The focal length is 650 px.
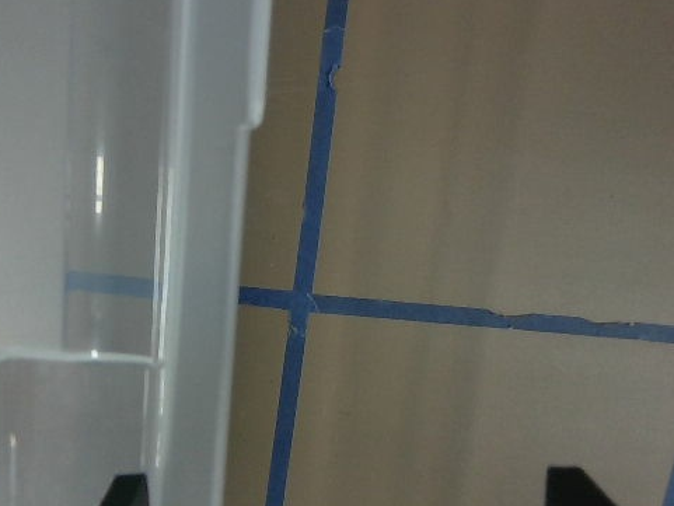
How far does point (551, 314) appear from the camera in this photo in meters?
0.367

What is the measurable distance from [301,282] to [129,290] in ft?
0.290

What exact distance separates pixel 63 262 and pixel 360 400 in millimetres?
173

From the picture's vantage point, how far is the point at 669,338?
0.383 metres

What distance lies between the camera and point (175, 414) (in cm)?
34.5

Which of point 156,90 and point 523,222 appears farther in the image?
point 523,222

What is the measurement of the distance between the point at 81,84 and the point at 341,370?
0.643ft

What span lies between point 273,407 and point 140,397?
0.071 meters

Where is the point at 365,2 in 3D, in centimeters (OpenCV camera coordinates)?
(1.3, -12.0, 31.3)

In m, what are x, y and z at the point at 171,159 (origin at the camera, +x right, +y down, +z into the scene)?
(-0.081, -0.046, 0.315)

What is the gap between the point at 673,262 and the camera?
0.372 metres

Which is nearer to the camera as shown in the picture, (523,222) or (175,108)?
(175,108)

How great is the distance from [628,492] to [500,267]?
0.168 m

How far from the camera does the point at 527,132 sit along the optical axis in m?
0.341

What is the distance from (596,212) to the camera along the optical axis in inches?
14.08

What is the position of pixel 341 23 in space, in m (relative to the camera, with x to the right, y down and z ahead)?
(0.002, -0.111, 0.314)

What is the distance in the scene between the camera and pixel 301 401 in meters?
0.355

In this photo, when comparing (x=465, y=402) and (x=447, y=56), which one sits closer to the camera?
(x=447, y=56)

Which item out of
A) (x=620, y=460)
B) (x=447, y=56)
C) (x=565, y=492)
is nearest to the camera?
(x=565, y=492)

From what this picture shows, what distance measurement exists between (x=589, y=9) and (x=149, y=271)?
0.256m

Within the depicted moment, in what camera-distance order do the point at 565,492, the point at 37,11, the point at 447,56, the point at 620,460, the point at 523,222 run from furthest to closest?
the point at 620,460 > the point at 523,222 > the point at 447,56 > the point at 37,11 > the point at 565,492

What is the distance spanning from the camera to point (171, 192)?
319mm

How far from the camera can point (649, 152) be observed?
35.5 centimetres
